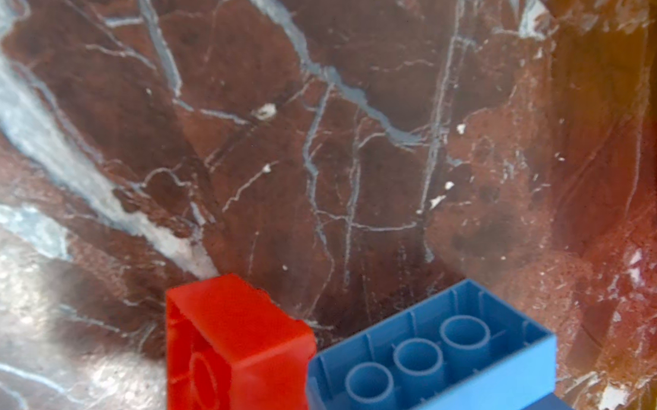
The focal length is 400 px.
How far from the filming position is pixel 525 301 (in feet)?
0.52

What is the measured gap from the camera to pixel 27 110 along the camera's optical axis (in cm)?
7.3

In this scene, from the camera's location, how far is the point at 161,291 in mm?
96

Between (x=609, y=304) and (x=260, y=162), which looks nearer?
(x=260, y=162)

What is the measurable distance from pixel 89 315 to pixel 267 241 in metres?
0.05

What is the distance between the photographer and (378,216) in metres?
0.12

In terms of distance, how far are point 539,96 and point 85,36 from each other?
0.12 meters

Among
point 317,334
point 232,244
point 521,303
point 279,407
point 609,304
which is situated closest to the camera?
point 279,407

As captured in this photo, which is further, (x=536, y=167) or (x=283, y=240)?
(x=536, y=167)

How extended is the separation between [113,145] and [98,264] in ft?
0.09

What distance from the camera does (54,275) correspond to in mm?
84

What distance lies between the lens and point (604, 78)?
14.0 centimetres

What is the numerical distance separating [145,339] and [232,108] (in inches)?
2.37

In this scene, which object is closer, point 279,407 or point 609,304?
point 279,407

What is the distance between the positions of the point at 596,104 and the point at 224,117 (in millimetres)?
119

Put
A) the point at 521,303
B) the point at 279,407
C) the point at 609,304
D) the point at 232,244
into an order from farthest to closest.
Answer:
the point at 609,304 > the point at 521,303 > the point at 232,244 > the point at 279,407

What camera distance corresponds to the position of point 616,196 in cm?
16.0

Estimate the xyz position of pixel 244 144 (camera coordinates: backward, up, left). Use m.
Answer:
(-0.096, 0.014, 0.021)

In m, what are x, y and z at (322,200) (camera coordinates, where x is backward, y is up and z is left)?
(-0.110, 0.001, 0.002)

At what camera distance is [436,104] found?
117 mm

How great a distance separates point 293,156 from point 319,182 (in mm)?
10

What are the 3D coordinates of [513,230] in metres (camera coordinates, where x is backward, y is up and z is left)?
(-0.144, -0.008, -0.059)

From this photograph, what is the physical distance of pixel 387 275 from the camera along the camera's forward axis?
12.7 cm
